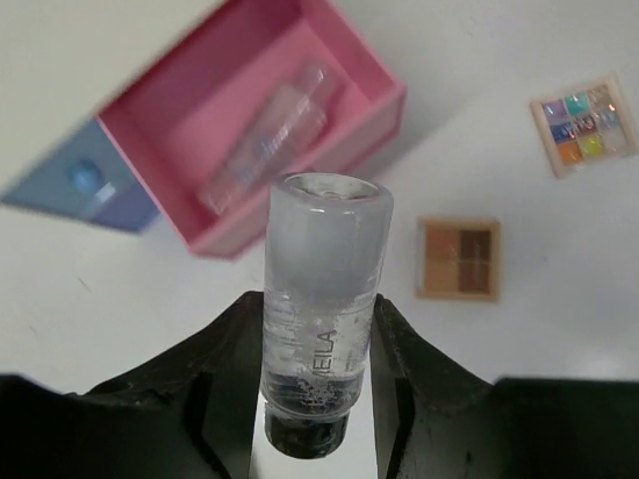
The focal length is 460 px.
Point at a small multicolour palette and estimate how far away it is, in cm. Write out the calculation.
Location: (584, 123)
Opposite edges: (543, 140), (628, 112)
Apparent size = sqrt((628 - 543)**2 + (140 - 112)**2) = 89 px
Real size ~ 7.4 cm
Distance from the camera = focal length * real size / apparent size = 460 * 7.4 / 89 = 38.2 cm
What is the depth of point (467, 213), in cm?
38.6
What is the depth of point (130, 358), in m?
0.405
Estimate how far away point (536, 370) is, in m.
0.370
